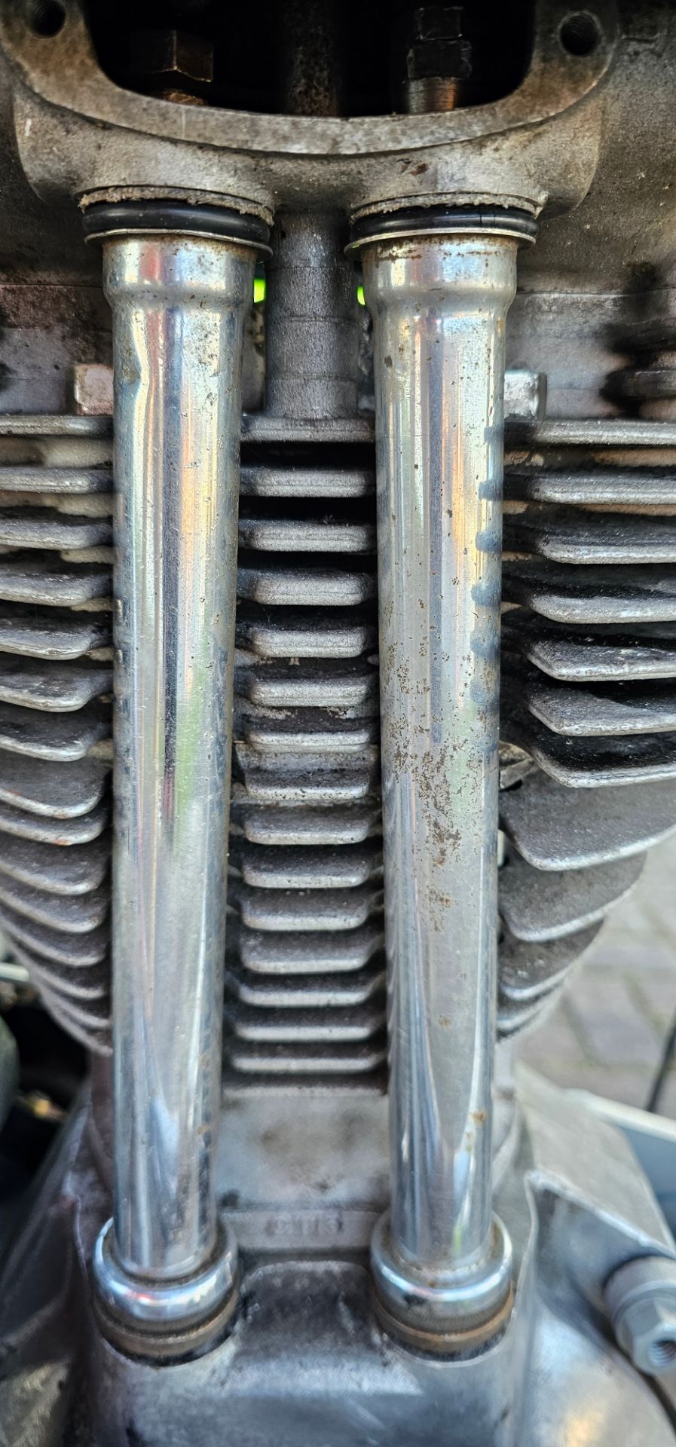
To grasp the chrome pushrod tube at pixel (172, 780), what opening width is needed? 0.019 metres
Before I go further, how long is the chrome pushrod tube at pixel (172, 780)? 0.200 metres
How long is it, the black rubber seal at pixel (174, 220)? 0.030 metres
